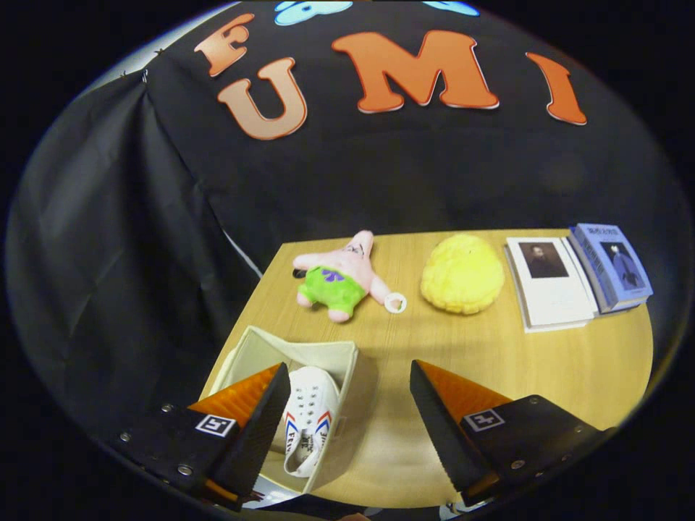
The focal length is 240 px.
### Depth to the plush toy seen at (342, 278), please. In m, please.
0.549 meters

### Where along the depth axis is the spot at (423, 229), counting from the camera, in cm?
80.9 centimeters

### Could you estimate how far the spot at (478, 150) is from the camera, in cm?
52.3 centimeters

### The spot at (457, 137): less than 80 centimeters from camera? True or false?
True

